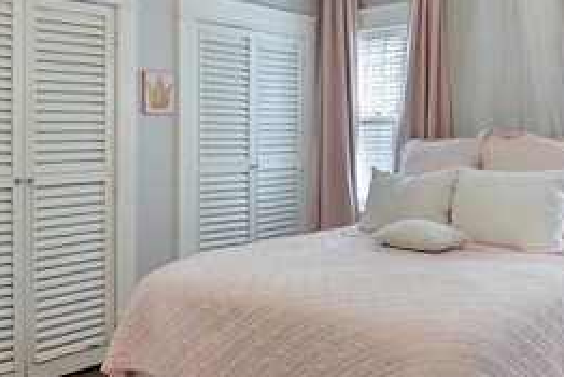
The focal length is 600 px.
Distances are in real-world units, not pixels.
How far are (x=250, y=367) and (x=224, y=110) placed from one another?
7.45 feet

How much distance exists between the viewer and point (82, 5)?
10.7 ft

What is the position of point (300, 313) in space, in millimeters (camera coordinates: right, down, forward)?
(67, 374, 1862)

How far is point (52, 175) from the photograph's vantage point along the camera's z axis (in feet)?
10.6

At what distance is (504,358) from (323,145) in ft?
9.48

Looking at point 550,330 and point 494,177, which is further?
point 494,177

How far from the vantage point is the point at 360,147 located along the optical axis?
4.37m

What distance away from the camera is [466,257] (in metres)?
2.39

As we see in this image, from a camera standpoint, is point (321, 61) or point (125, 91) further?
point (321, 61)

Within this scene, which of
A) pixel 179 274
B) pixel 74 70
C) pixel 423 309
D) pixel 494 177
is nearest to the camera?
pixel 423 309

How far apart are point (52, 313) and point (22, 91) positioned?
1138mm

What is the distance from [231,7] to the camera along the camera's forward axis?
388 cm

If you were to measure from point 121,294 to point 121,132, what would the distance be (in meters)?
0.90

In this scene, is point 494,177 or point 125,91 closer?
point 494,177

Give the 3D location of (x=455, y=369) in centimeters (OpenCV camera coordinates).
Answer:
(44, 45, 149)

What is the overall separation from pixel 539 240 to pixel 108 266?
2292 millimetres

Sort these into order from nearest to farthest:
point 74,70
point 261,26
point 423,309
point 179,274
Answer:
point 423,309 → point 179,274 → point 74,70 → point 261,26

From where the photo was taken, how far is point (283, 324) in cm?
189

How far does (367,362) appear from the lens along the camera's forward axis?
5.39 feet

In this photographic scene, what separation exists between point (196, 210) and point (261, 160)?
60 cm

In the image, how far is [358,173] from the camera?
14.3 ft

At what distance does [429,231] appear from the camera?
2525 millimetres

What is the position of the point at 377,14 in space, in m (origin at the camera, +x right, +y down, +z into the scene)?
(0.70, -1.26, 4.19)
